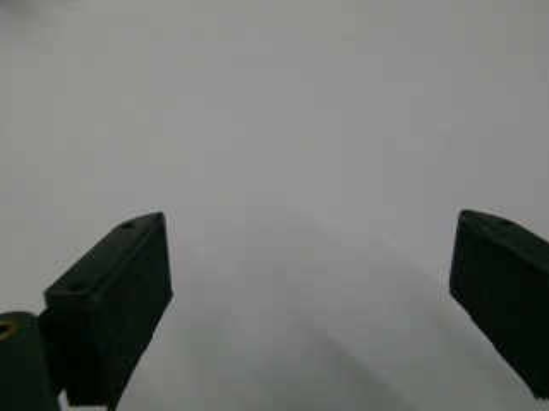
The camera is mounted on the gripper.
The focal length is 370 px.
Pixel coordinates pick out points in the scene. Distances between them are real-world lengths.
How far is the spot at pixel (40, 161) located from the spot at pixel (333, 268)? Approx. 6.0 inches
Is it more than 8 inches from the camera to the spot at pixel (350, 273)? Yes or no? No
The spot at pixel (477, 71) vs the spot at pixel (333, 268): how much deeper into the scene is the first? Approx. 3.8 inches
